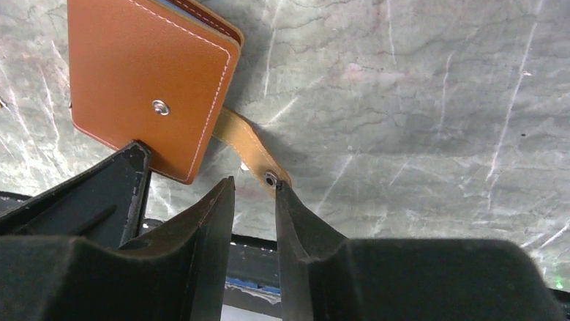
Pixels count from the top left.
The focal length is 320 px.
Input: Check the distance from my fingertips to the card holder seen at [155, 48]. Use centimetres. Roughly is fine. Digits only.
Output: 7
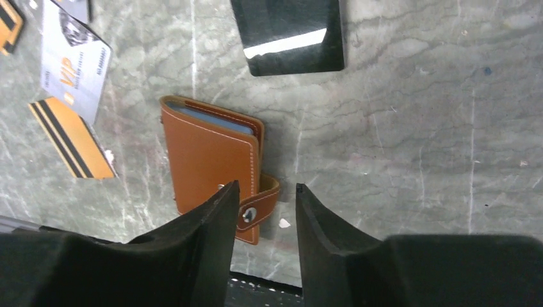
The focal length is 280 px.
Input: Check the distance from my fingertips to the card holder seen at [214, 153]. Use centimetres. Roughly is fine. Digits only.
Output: 4
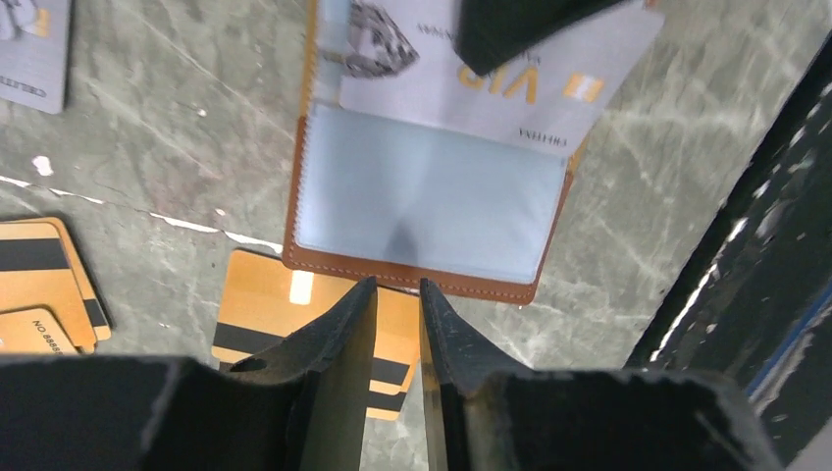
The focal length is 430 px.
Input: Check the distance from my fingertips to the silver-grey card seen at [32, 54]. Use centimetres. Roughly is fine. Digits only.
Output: 14
